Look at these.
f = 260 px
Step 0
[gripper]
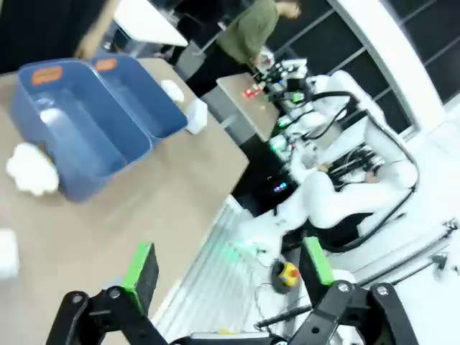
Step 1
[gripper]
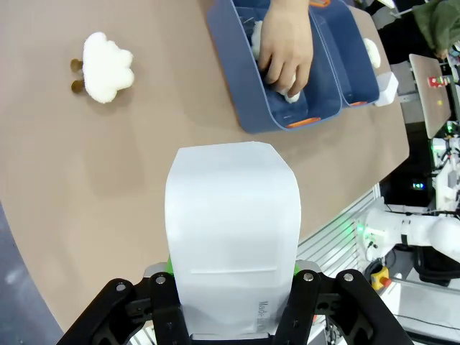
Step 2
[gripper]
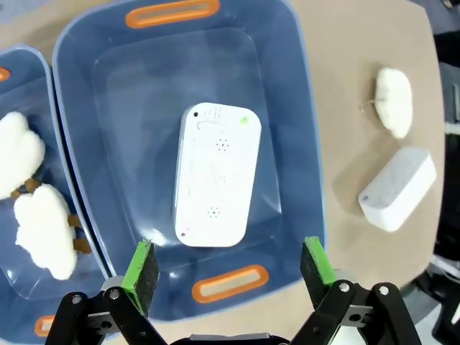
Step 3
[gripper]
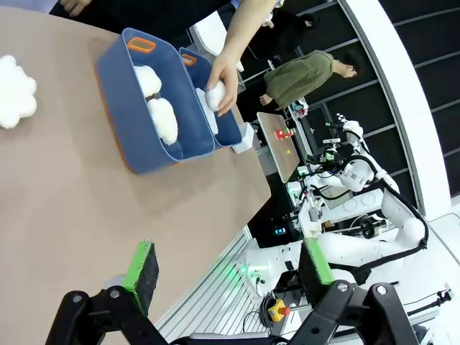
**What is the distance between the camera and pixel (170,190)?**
approximately 0.544 meters

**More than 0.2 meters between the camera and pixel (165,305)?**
yes

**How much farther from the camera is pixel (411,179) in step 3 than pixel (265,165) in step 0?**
1.729 meters

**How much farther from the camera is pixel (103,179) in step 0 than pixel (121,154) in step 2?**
0.119 meters

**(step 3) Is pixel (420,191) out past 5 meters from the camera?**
no

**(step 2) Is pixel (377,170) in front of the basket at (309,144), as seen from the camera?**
no

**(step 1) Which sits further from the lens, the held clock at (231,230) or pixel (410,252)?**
pixel (410,252)

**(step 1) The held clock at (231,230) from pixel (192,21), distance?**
approximately 0.444 meters

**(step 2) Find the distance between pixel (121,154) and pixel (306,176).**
approximately 0.192 meters

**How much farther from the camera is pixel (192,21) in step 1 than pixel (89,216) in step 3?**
0.062 meters

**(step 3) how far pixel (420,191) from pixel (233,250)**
approximately 4.240 meters

